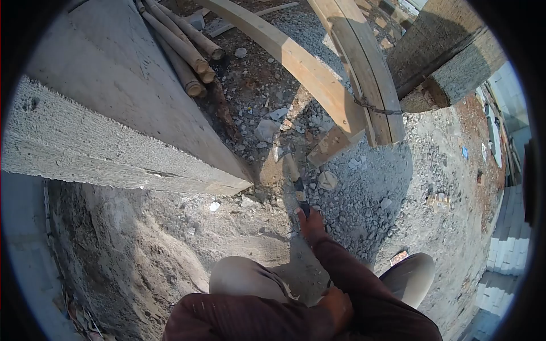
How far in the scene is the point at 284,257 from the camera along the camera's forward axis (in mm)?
612

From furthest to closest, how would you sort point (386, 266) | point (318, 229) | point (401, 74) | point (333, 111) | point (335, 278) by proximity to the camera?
point (386, 266) > point (318, 229) > point (335, 278) > point (333, 111) > point (401, 74)

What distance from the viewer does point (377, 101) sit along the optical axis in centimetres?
15.9

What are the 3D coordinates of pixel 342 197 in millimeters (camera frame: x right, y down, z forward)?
(285, 56, 643)

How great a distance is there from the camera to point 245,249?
0.610 metres

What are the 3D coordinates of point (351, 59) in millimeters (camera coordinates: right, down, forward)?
(95, -143, 147)

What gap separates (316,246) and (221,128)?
572 mm

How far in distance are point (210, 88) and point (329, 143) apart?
0.590 meters

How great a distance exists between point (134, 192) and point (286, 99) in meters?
0.779

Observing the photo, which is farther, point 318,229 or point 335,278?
point 318,229

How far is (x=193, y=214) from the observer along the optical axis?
0.625 meters

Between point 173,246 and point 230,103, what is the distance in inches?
25.49

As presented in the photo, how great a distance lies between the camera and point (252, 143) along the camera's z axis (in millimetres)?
672

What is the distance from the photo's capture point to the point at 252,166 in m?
0.673

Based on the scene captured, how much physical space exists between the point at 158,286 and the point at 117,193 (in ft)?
1.672

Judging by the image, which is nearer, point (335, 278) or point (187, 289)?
point (335, 278)

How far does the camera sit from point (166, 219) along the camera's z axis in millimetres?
601

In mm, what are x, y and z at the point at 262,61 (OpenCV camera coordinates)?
(-30, -533, 631)

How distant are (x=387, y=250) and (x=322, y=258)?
41.7cm

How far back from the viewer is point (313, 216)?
0.546 meters

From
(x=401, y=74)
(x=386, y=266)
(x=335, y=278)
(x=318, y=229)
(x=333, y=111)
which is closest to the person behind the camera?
(x=401, y=74)

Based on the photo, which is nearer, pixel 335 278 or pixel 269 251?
pixel 335 278

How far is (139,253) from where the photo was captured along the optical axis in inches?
24.98
